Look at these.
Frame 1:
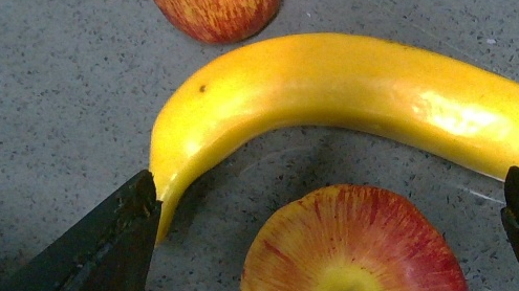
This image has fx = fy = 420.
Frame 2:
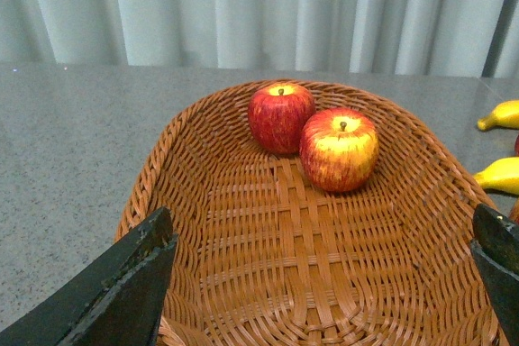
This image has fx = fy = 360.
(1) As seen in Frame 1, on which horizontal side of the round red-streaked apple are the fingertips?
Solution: Left
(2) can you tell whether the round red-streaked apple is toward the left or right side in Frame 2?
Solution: Right
